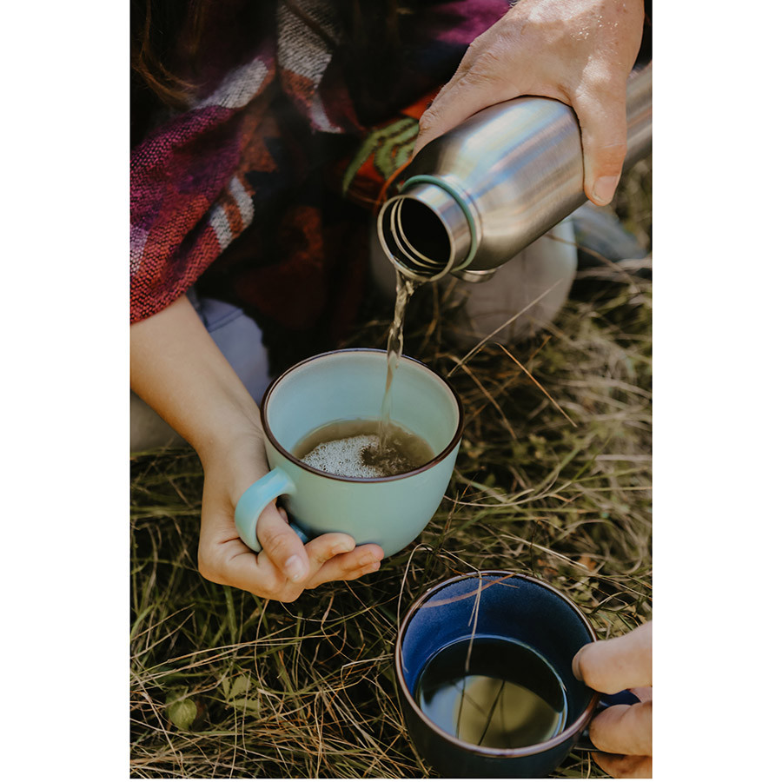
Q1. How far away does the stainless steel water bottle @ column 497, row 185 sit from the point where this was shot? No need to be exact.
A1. It's 53 cm away.

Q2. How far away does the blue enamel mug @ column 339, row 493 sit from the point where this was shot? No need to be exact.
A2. It's 52 cm away.

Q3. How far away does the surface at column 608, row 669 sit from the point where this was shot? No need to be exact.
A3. It's 51 cm away.

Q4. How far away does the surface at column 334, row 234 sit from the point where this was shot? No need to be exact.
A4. It's 77 cm away.

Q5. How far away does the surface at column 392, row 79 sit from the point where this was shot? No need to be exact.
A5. It's 70 cm away.

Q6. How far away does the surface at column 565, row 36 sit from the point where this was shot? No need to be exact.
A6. It's 57 cm away.

